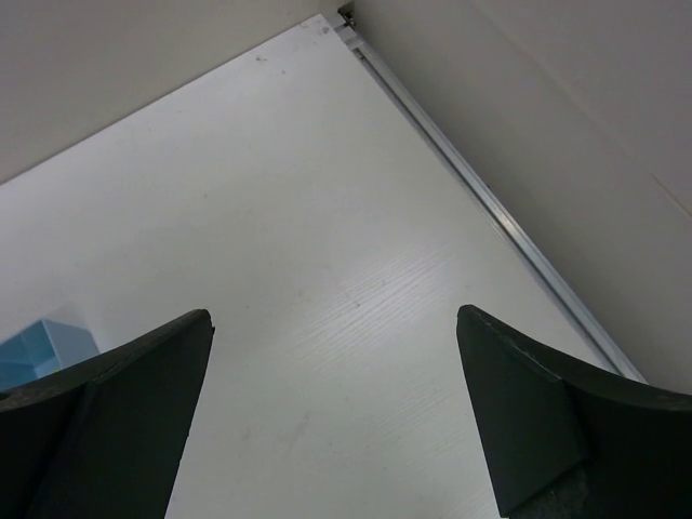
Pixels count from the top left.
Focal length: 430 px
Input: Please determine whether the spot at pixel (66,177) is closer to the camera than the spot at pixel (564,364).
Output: No.
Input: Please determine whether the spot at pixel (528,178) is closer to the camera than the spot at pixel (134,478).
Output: No.
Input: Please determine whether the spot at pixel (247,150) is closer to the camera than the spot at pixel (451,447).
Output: No.
